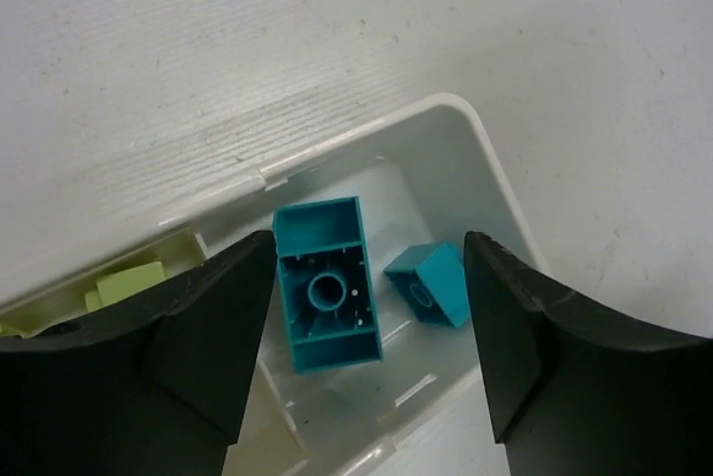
- Starting above the yellow-green block @ (115, 287), does the gripper need to move right in the image to reach the blue lego @ (320, 237)?
- Yes
- Looking at a transparency of this image from its reverse side, is the yellow-green block @ (115, 287) to the right or left?
- Right
